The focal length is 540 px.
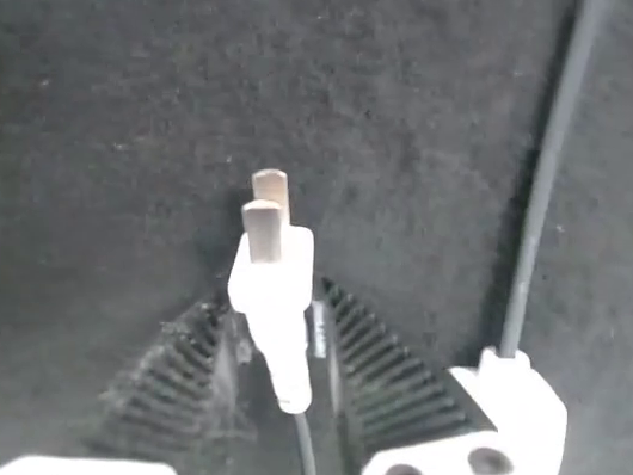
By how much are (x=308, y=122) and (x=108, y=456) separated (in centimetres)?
7.2

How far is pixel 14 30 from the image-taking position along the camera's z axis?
0.342 ft

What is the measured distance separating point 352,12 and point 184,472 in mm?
87

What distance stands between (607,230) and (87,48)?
0.404 feet

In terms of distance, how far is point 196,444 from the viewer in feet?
0.268

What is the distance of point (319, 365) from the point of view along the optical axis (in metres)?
0.137

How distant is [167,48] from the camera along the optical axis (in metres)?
0.108

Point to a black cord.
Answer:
[552, 155]

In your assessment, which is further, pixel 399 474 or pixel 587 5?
pixel 587 5

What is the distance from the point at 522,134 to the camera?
0.393 feet

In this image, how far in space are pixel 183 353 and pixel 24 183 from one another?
53 mm

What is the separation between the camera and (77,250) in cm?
12.3

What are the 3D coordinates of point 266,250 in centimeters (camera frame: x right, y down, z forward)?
(-1.0, 0.3, 11.1)

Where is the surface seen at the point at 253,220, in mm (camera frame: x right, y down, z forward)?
(-12, -3, 106)

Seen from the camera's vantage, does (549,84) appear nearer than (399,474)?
No

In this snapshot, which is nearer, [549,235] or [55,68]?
[55,68]

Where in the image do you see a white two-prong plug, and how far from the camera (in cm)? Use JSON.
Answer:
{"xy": [269, 281], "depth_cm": 11.2}

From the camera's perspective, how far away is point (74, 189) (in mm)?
117

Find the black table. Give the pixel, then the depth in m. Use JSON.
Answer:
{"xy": [88, 119], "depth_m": 0.112}

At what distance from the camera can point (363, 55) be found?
11.1 cm
